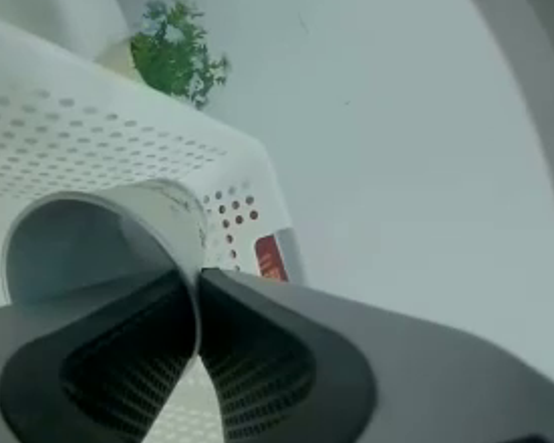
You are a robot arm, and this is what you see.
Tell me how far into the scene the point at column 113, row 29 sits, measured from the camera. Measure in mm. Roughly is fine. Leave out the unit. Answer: 462
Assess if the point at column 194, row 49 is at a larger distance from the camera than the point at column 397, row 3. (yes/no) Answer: No.
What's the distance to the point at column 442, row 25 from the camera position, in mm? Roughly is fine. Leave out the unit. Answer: 446
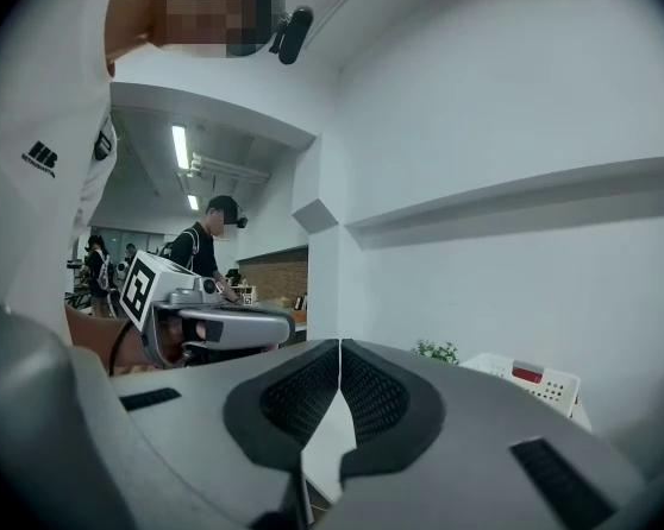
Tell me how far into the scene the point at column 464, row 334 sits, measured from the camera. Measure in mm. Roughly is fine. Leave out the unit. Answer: 654
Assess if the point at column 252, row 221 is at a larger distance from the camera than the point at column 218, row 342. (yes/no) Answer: Yes.
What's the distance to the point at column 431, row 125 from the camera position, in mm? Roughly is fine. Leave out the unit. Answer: 621
